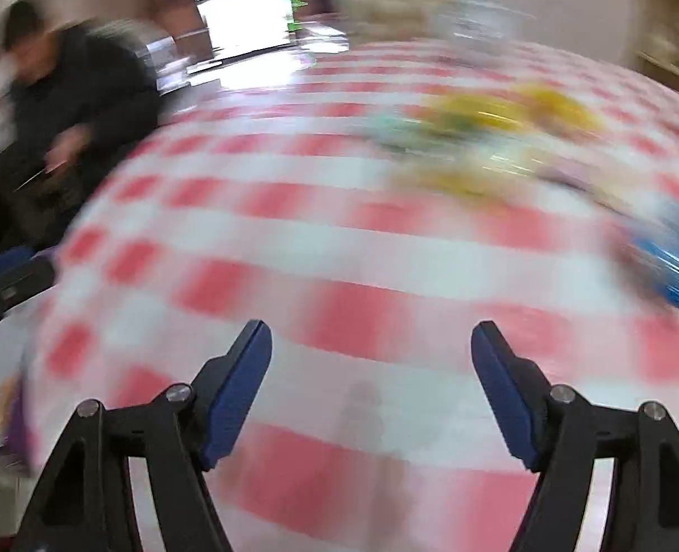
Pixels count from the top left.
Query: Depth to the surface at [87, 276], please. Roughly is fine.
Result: 11 inches
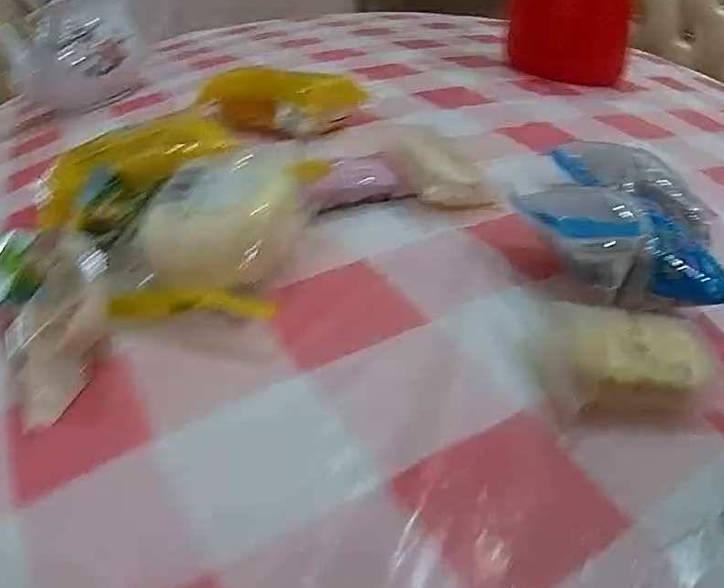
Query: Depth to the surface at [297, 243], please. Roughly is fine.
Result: 11 inches
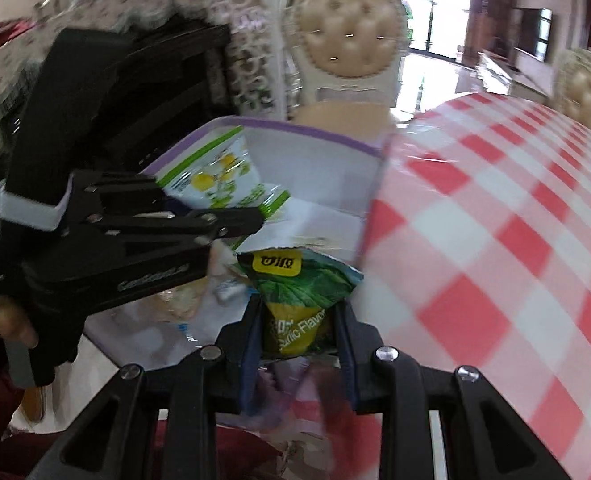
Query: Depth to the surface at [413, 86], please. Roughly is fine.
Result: 106 inches
